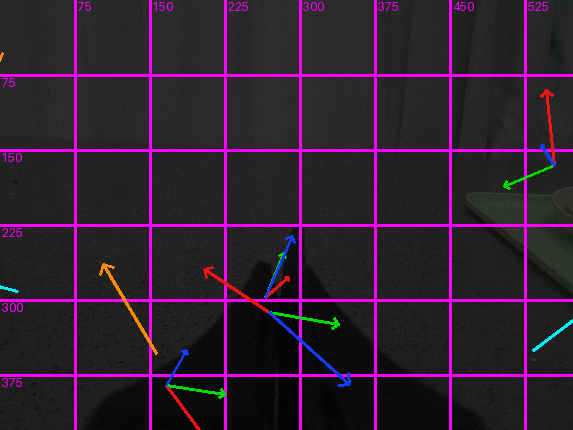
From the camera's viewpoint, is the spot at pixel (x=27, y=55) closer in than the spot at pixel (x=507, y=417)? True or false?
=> False
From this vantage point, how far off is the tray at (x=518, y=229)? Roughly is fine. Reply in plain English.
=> In this image, the depth of the tray at (x=518, y=229) is roughly 461 mm.
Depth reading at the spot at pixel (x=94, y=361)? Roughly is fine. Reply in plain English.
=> The spot at pixel (x=94, y=361) lies at roughly 245 mm from the camera.
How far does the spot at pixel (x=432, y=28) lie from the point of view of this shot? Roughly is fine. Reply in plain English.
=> Measured from the camera, the spot at pixel (x=432, y=28) is 721 mm away.
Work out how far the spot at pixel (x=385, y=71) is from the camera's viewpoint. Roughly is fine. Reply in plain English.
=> The image puts the spot at pixel (x=385, y=71) at a depth of 747 mm.
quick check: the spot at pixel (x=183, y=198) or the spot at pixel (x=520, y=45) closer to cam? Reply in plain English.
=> Looking at the spot at pixel (x=183, y=198) and the spot at pixel (x=520, y=45), the camera sits closer to the spot at pixel (x=183, y=198).
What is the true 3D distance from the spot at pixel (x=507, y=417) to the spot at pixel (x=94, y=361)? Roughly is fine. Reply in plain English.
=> The 3D distance between the spot at pixel (x=507, y=417) and the spot at pixel (x=94, y=361) comes to 220 mm.
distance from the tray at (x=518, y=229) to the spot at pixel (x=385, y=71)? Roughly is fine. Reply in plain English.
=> The distance separating the tray at (x=518, y=229) and the spot at pixel (x=385, y=71) is roughly 385 mm.
